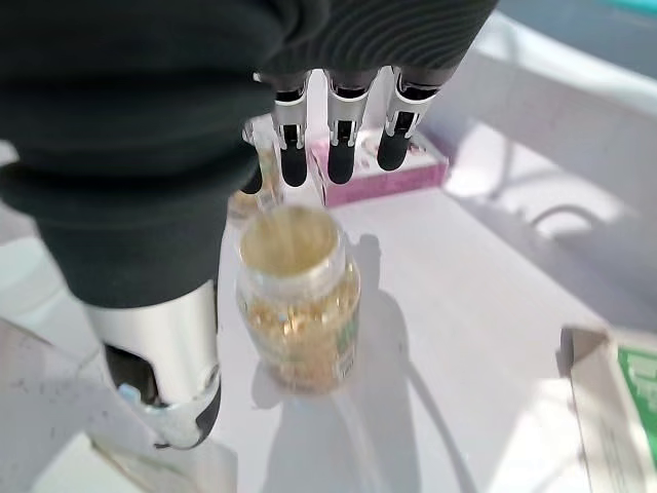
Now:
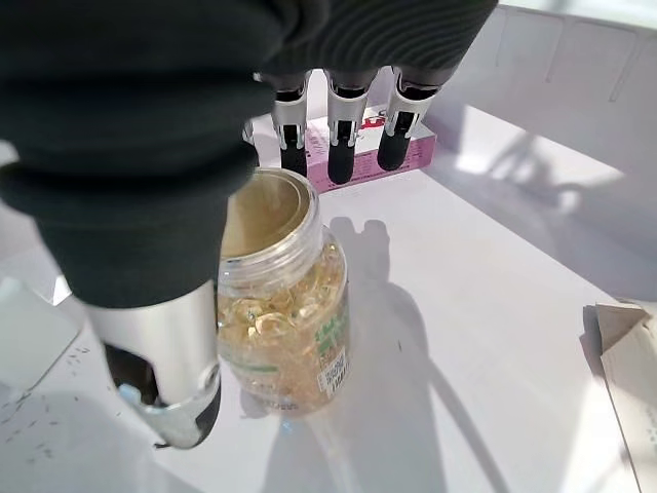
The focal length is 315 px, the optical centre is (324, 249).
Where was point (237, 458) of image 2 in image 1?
[255, 433]
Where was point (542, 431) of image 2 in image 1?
[512, 429]
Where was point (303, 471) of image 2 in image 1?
[309, 447]
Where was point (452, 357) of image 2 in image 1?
[441, 362]
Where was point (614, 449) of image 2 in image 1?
[572, 450]
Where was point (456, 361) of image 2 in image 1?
[445, 365]
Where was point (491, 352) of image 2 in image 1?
[475, 360]
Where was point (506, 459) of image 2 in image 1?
[479, 450]
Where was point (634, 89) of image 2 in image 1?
[624, 136]
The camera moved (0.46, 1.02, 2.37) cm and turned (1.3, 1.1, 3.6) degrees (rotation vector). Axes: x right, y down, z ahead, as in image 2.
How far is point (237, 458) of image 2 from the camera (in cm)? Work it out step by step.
Same point in image 1: (255, 433)
Lens distortion: small
Without the rotation = (255, 433) rotated by (-1.3, -1.1, -3.6) degrees = (260, 448)
Parallax in x = 260 - 237 = 23 px
Pixels from centre = 260 - 324 = -64 px
Depth = (focal length * move right - pixels from centre * move ahead) / parallax = (315 * 0.46 - (-64) * 2.37) / 23 = (144.9 - (-151.68)) / 23 = 296.58 / 23 = 12.9 cm
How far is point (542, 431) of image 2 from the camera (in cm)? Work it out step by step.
Same point in image 1: (512, 429)
Lens distortion: small
Without the rotation = (512, 429) rotated by (-1.3, -1.1, -3.6) degrees = (517, 424)
Parallax in x = 517 - 542 = -25 px
Pixels from centre = 517 - 324 = 193 px
Depth = (focal length * move right - pixels from centre * move ahead) / parallax = (315 * 0.46 - 193 * 2.37) / (-25) = (144.9 - 457.41) / (-25) = -312.51 / (-25) = 12.5 cm
